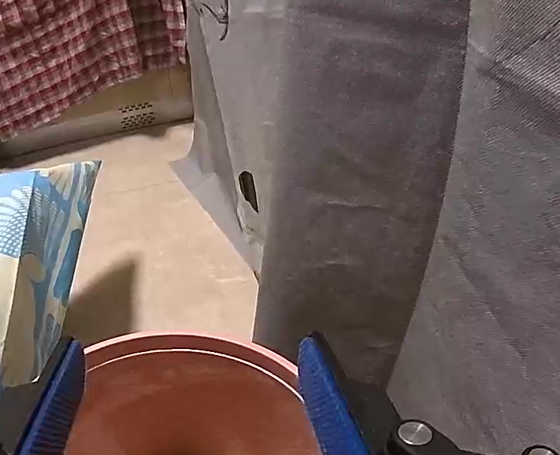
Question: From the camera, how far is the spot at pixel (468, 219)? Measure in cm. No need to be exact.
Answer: 22

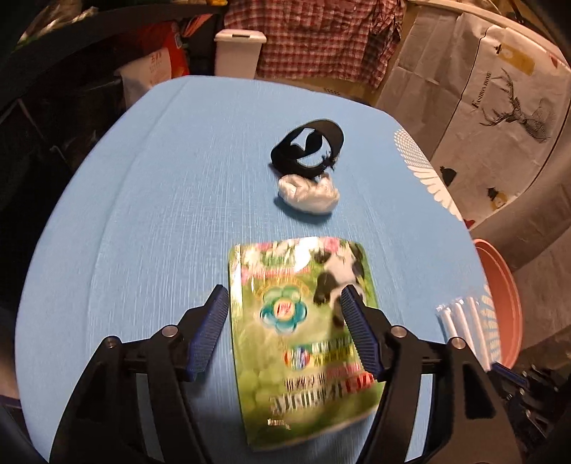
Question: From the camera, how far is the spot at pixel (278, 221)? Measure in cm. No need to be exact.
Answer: 16

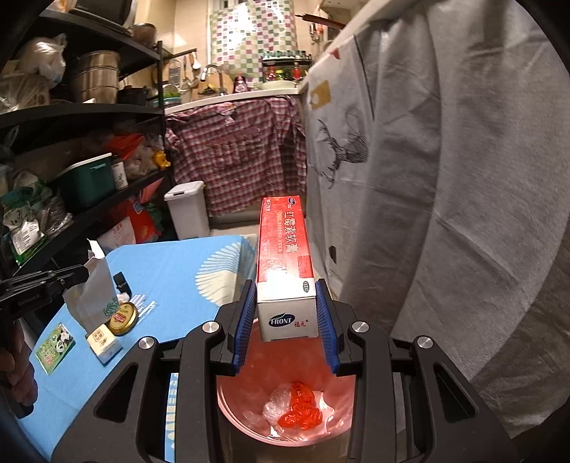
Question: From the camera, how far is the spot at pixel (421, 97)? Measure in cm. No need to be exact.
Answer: 19

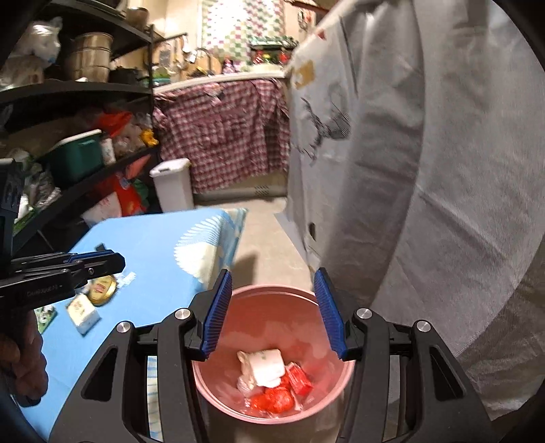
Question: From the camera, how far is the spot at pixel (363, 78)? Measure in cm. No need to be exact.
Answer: 22

